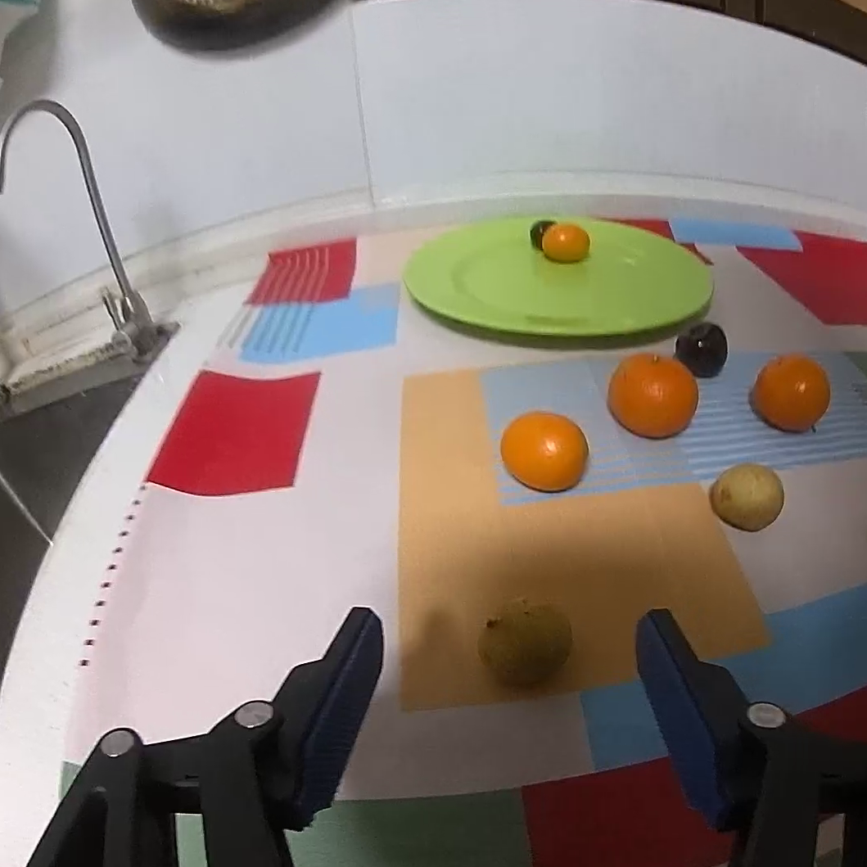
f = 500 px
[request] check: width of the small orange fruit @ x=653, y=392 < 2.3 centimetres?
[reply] no
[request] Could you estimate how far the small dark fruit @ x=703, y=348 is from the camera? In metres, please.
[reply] 0.25 metres
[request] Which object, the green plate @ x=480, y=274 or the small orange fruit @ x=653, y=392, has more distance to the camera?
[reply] the green plate
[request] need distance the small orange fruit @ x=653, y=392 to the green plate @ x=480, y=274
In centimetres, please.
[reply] 20 centimetres
